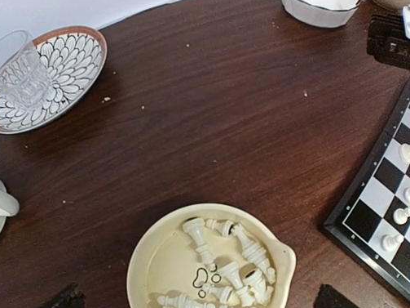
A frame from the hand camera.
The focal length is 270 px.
Input: The cream bowl at (142, 262) — how far ahead of the fingertips along the approach axis? Roughly is fine. Reply in plain English.
Output: Measured along the approach axis, the fingertips are short of the cream bowl at (142, 262) by 4 inches.
Input: How far do I need to slide sideways to line up with the cream bowl at (142, 262)? Roughly is fine. Reply in plain English.
Output: Compared with the fingertips, the cream bowl at (142, 262) sits off to the side by 2 inches left.
